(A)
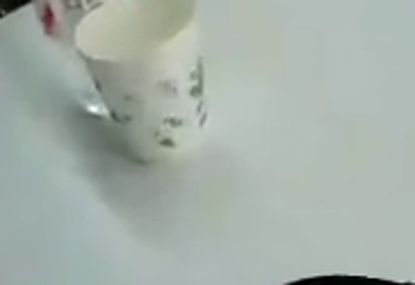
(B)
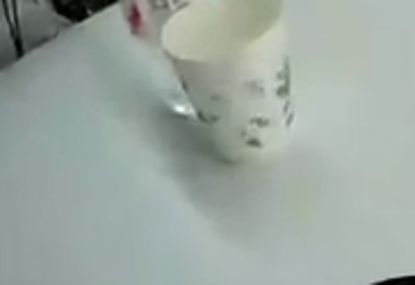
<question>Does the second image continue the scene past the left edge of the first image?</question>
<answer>yes</answer>
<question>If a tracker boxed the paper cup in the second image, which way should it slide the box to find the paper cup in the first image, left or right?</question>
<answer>left</answer>
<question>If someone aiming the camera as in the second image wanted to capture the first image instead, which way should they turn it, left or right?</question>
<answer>right</answer>
